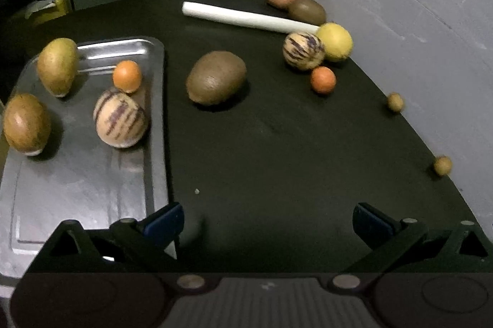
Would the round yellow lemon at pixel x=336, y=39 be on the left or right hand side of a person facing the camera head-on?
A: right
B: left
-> B
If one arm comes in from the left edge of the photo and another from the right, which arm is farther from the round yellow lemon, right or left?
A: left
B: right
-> A
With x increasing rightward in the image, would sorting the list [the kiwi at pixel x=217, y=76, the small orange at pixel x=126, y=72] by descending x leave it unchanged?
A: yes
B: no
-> A
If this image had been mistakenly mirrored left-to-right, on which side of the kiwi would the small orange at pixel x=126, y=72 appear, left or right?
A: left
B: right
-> B
